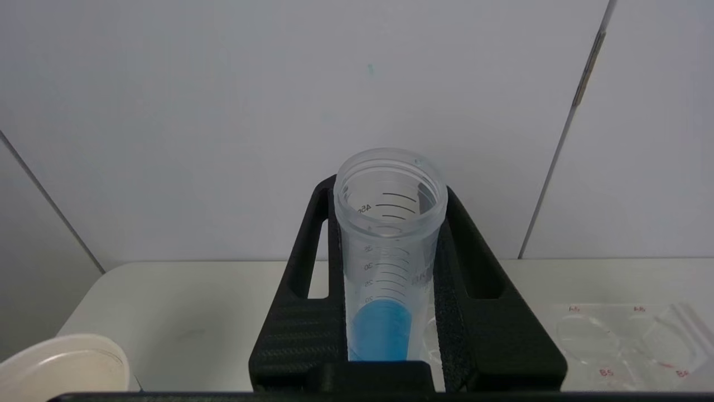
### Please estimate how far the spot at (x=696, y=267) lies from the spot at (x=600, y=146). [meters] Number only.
0.19

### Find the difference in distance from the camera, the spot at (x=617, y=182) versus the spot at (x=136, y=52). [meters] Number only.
0.05

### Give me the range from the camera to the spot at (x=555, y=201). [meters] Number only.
0.29

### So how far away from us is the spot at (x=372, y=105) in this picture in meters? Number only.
0.24

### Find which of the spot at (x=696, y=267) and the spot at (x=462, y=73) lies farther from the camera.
spot at (x=696, y=267)

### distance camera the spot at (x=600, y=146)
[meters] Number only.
0.26

